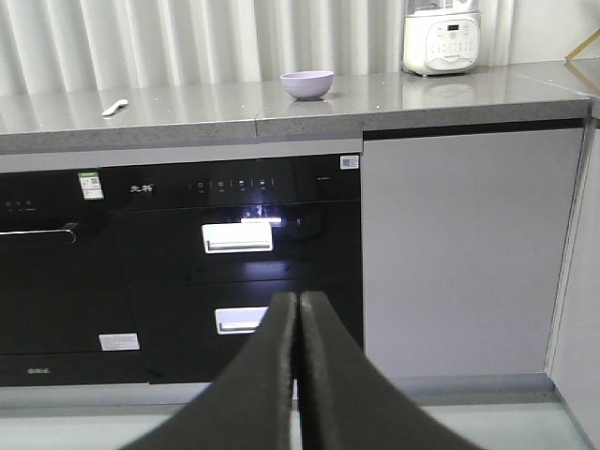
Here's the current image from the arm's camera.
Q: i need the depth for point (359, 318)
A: 117.9 cm.
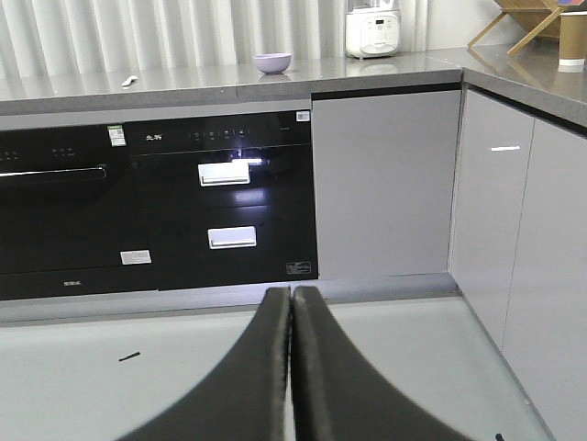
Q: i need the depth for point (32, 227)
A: 153.3 cm.
